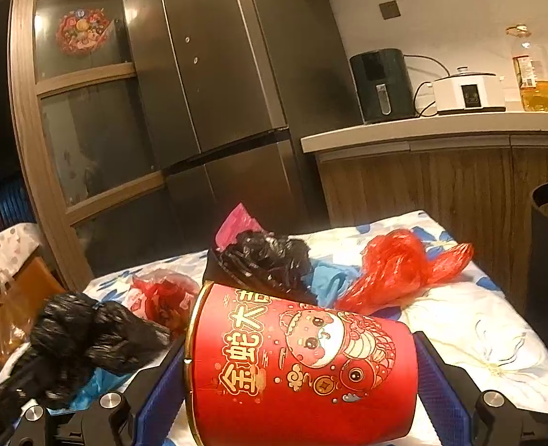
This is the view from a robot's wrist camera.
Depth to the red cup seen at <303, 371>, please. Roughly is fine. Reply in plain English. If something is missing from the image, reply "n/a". 9cm or so.
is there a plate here no
